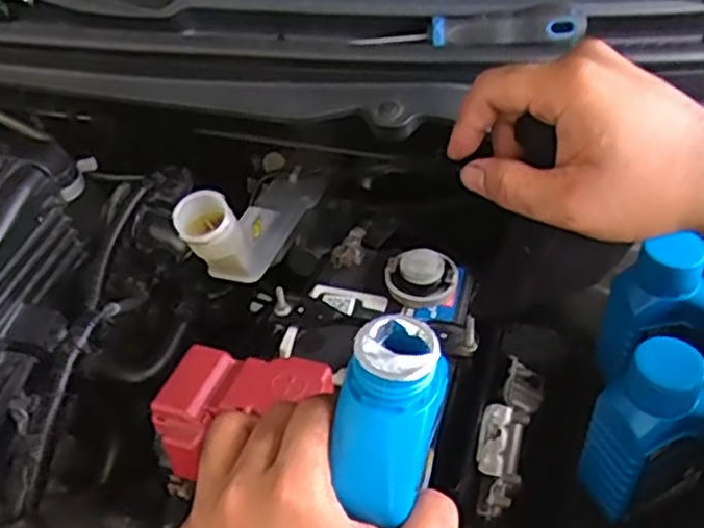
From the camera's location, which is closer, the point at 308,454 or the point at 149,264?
the point at 308,454

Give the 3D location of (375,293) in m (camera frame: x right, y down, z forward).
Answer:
(0.018, 0.022, 0.553)

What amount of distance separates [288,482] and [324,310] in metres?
0.260

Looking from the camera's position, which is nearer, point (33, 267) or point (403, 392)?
point (403, 392)

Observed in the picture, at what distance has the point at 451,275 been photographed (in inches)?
21.53

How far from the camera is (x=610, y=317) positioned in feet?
1.642

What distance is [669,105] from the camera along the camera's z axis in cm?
31.8

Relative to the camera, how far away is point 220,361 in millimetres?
474

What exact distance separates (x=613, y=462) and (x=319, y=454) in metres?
0.216

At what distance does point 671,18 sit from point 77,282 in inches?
20.29

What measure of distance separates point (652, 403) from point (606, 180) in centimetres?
14.7

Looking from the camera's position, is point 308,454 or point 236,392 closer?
point 308,454

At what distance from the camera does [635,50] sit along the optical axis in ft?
1.627

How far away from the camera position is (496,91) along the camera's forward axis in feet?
1.090

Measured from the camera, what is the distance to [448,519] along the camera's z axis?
0.301 metres

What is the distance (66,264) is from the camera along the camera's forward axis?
0.626m

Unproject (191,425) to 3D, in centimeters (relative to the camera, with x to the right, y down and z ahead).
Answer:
(-9.7, 9.7, 44.8)

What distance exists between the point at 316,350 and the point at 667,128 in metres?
0.293

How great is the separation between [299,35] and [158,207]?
233 millimetres

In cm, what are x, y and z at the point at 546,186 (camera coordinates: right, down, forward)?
(8.7, -3.5, 32.4)

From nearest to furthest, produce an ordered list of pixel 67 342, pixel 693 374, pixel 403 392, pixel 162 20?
1. pixel 403 392
2. pixel 693 374
3. pixel 162 20
4. pixel 67 342

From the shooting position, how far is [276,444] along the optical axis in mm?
311

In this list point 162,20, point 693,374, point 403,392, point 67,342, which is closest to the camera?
point 403,392
